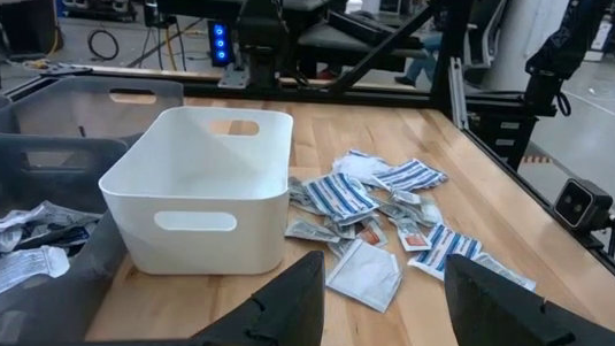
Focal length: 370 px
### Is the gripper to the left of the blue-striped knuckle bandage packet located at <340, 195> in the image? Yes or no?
no

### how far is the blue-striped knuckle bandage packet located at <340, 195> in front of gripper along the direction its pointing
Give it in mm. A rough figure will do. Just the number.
296

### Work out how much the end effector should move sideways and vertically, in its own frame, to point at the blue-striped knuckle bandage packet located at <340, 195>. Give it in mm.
left 27 / down 79

